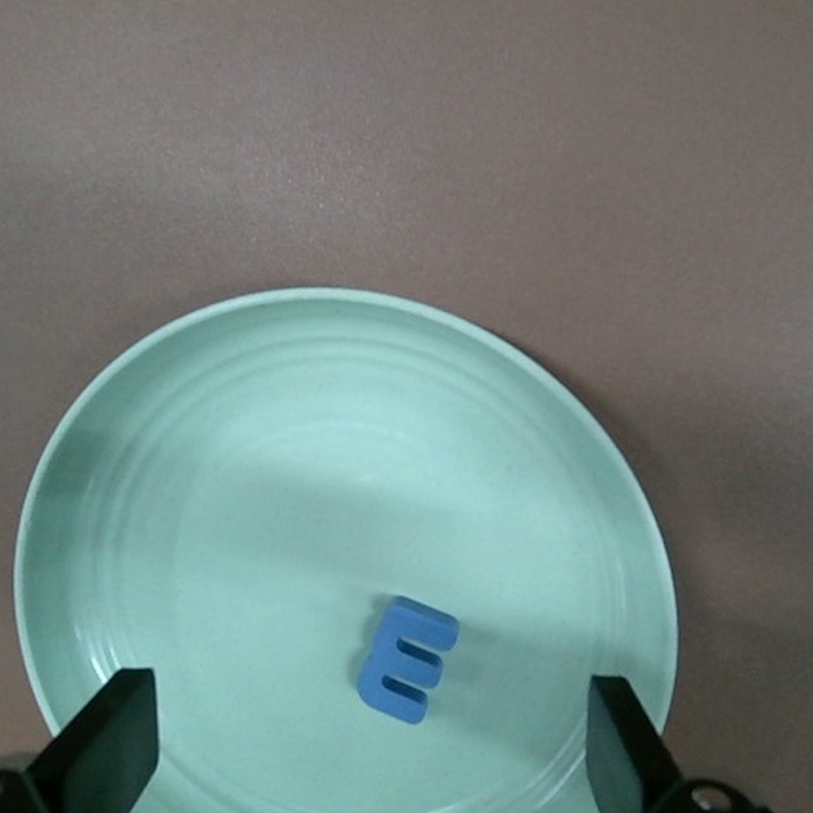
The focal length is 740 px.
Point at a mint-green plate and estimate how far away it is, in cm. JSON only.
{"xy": [297, 458], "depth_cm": 23.2}
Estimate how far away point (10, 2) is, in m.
0.224
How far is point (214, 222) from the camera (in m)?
0.227
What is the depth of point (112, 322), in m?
0.237
